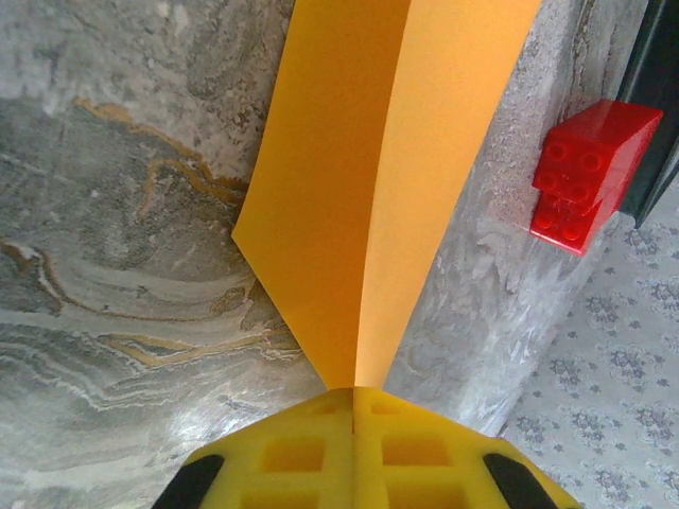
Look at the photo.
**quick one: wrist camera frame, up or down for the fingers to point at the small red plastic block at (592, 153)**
up

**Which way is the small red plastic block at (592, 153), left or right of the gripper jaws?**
right

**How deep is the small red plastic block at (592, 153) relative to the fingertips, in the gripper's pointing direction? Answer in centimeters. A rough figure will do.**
13

